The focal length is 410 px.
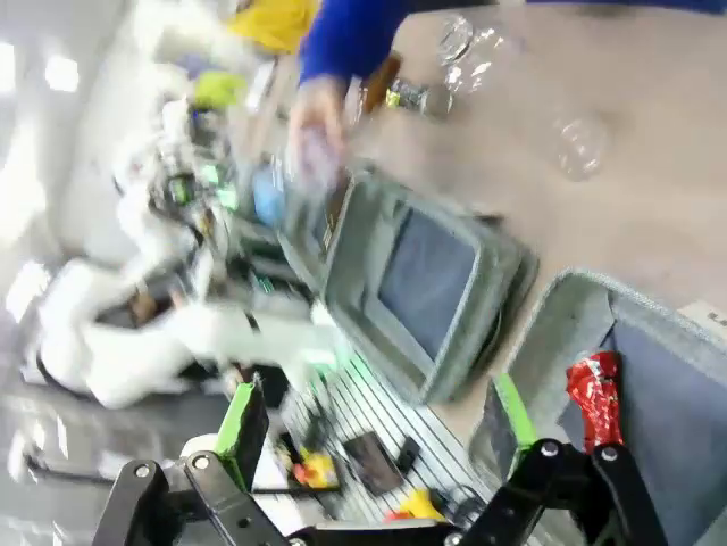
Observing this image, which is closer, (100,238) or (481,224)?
(481,224)

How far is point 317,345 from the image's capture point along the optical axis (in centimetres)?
103.2

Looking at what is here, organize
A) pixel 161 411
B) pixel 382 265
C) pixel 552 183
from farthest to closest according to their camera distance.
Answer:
pixel 161 411 → pixel 382 265 → pixel 552 183

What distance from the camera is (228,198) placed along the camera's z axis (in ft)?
7.124

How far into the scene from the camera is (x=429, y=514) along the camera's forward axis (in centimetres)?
62.5

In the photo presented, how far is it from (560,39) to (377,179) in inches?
13.10

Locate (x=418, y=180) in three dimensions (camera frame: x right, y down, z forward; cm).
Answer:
(9.0, -16.6, 66.3)

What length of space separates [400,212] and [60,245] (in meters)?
5.131

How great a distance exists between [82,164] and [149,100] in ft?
3.671

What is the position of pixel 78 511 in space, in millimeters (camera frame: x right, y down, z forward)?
(-2132, 1716, 2205)

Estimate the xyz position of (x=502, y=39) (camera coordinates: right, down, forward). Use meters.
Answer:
(0.113, -0.198, 0.285)

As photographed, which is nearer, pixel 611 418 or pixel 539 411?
pixel 611 418

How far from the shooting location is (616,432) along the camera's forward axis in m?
0.290

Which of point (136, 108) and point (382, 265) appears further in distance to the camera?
point (136, 108)

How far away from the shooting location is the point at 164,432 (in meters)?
3.715

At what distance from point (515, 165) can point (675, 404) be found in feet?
1.135

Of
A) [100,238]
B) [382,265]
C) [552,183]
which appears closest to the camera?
[552,183]

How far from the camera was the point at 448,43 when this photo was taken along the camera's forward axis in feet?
0.973

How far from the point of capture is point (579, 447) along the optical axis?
1.141 feet

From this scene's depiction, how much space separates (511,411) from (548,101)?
306mm

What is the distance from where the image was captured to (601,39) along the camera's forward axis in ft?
1.285

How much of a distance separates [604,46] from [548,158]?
0.170 metres

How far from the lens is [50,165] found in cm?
365.2
